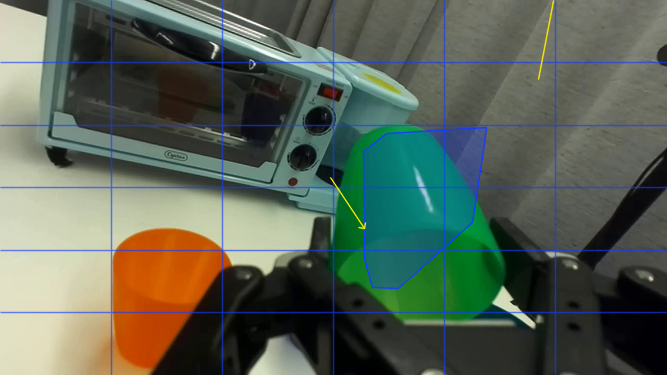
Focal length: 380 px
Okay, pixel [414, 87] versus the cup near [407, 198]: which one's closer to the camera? The cup near [407, 198].
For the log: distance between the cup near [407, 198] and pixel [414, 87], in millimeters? About 1007 millimetres.
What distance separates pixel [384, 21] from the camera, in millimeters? About 1315 millimetres.
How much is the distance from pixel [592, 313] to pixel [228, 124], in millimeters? About 427 millimetres.
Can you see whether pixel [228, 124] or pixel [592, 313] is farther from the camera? Pixel [228, 124].
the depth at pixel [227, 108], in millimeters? About 450 millimetres.
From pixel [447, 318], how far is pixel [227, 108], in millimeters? About 369 millimetres.
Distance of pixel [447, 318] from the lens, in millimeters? About 159 millimetres.
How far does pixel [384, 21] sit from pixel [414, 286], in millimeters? About 1317 millimetres.
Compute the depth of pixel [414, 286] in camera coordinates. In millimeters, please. About 160 millimetres.
